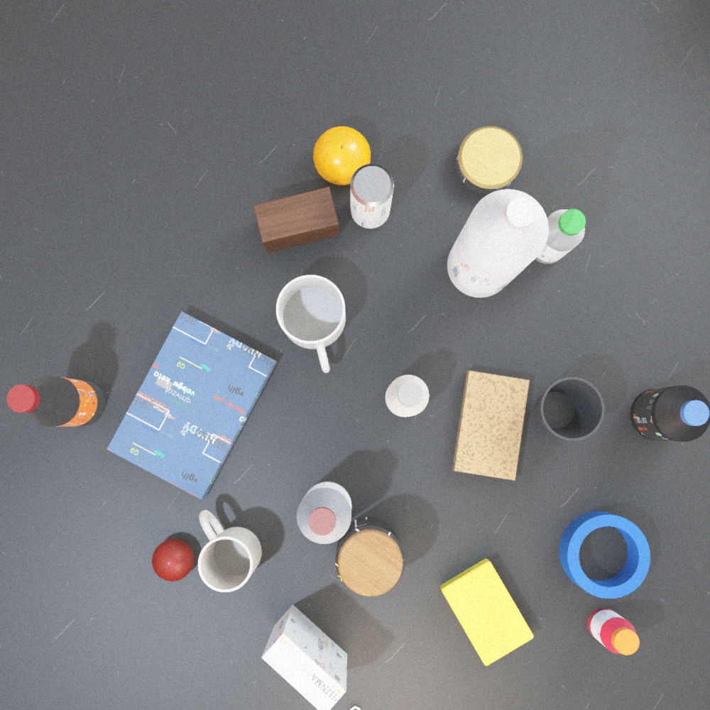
Q1. Let me know the depth of the box at (307, 659).
a) 3.4 feet b) 2.2 feet
A1. a

Q2. Need depth of the surface at (114, 432) from the camera.
a) 2.0 feet b) 4.0 feet
A2. b

Q3. dist the box at (307, 659) to the bottle at (497, 243)?
a) 2.7 feet b) 1.7 feet
A3. b

Q4. What depth would a depth sensor at the camera report for the surface at (498, 260)?
a) 0.7 feet b) 1.5 feet c) 3.3 feet d) 7.1 feet
A4. c

Q5. Between the surface at (280, 368) and the bottle at (497, 243), which is further from where the shot was taken?
a) the surface at (280, 368) b) the bottle at (497, 243)
A5. a

Q6. How far would I have to move to get from the surface at (164, 397) to the surface at (270, 381) in a straight line?
a) 0.2 feet b) 0.5 feet
A6. b

